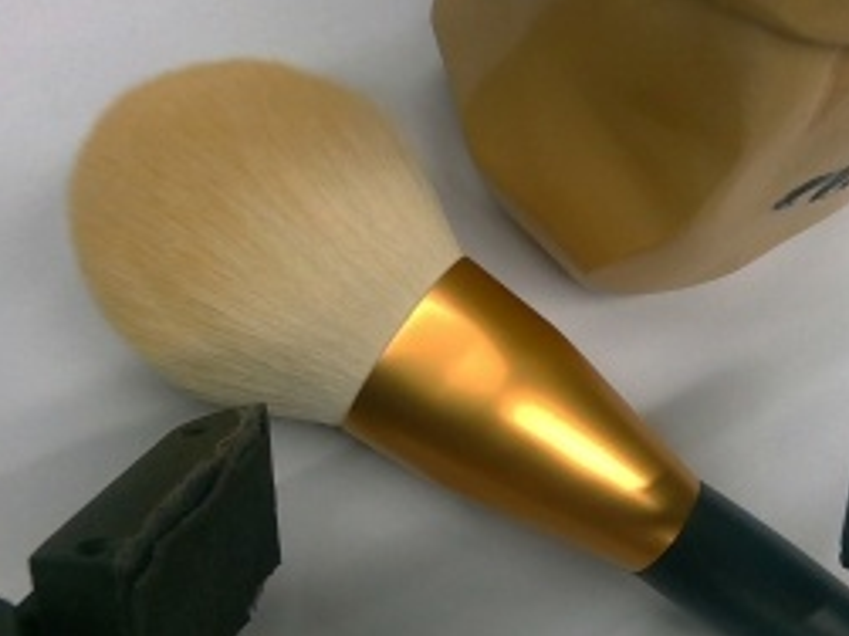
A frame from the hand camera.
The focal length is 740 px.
real length of the gold ferrule (centimeters)	4.6
the gold ferrule width, estimated (centimeters)	2.3
straight-line distance the gold ferrule at <485, 407> to the makeup brush at <279, 275> (centimeters)	3.1
